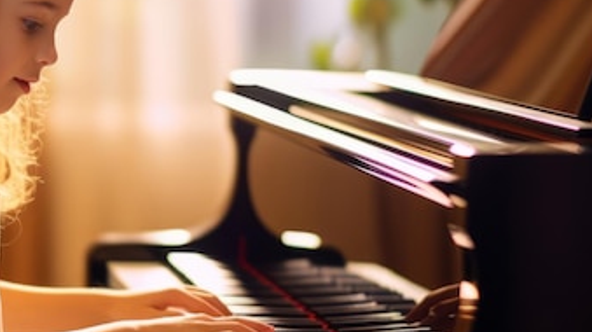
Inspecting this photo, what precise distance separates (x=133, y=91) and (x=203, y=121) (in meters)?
0.18

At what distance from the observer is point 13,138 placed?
82.3 inches

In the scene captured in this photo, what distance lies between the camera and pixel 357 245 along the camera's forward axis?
2211 mm

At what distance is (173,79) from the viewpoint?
3282 mm

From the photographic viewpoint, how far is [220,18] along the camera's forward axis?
327 centimetres

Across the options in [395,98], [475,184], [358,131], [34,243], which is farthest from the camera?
[34,243]

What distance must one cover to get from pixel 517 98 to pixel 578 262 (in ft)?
2.31

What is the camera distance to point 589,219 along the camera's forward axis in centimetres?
136

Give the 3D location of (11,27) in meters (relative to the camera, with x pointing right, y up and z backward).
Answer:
(-0.35, 0.17, -1.74)

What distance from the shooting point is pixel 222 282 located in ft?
7.22

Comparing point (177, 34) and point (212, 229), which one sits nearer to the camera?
point (212, 229)

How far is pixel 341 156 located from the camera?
1748 millimetres

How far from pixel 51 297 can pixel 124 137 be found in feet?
4.03

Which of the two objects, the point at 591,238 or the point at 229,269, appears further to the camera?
the point at 229,269

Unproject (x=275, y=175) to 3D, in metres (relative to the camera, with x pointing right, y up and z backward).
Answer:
(-0.04, -0.02, -2.42)

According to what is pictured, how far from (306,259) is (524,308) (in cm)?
102

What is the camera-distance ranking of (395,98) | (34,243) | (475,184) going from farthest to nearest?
1. (34,243)
2. (395,98)
3. (475,184)

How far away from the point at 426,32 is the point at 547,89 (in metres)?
1.83

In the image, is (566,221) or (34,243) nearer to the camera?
(566,221)

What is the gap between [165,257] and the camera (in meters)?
2.40

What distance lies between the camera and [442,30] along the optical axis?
93.7 inches

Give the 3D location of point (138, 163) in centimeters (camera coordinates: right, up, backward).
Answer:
(-36, 1, -327)

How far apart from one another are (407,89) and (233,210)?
1.43 feet
